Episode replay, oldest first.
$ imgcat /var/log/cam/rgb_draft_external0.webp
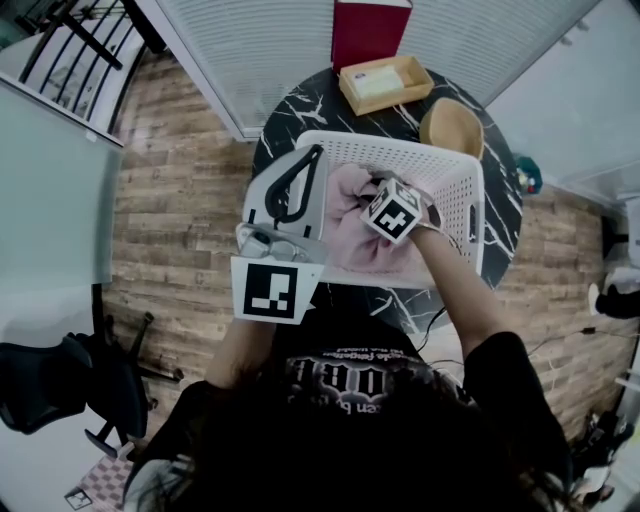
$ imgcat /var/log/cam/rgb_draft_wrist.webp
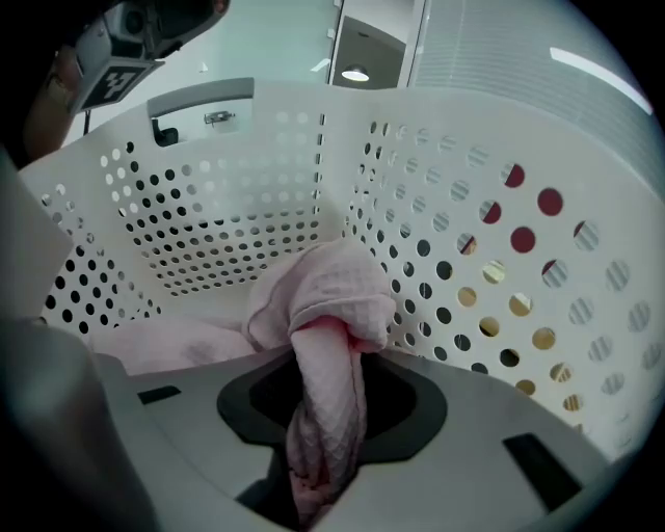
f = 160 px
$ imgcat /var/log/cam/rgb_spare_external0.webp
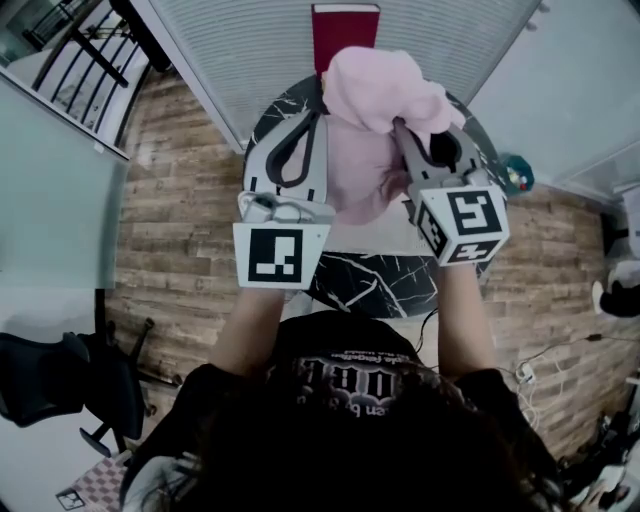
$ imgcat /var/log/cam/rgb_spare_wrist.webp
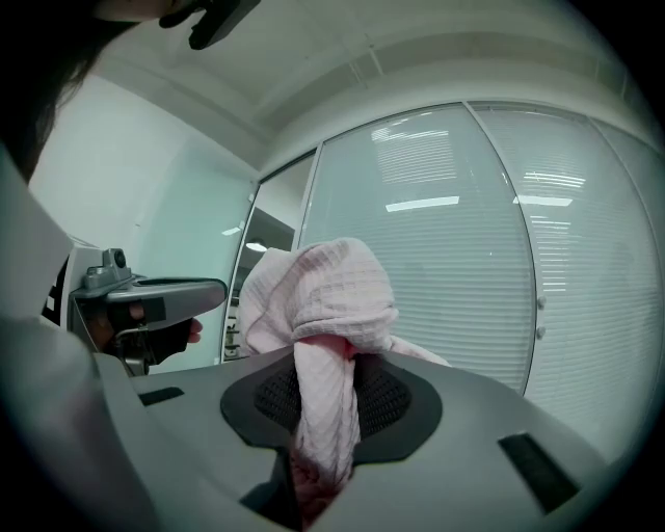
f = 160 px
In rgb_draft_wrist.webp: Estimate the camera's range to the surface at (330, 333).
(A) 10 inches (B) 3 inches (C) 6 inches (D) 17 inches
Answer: B
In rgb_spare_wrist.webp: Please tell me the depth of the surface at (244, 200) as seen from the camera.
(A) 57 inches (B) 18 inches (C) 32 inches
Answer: A
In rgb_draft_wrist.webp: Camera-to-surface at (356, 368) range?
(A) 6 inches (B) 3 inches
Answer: B
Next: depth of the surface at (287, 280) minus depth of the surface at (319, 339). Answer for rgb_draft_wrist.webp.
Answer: 1 inch
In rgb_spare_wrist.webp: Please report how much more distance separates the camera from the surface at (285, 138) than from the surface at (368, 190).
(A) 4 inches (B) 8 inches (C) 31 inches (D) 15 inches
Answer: C
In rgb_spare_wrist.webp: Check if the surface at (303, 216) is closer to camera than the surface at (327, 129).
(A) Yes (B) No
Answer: A
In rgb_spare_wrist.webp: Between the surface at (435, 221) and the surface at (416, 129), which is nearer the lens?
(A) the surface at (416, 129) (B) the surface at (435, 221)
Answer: B
